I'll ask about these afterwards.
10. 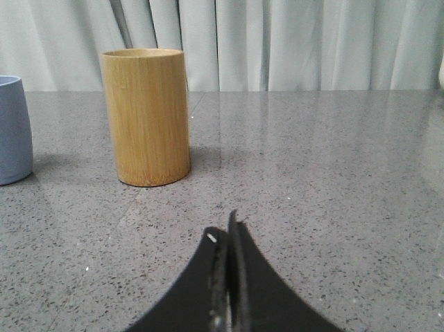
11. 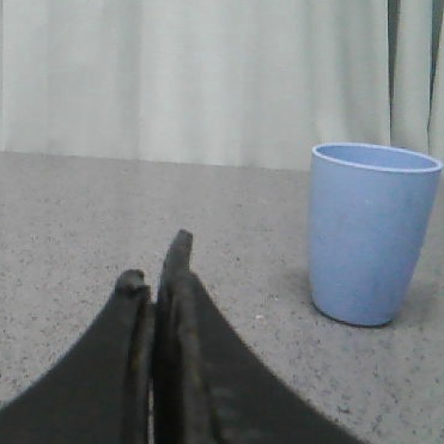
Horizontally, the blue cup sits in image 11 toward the right.
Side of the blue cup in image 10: left.
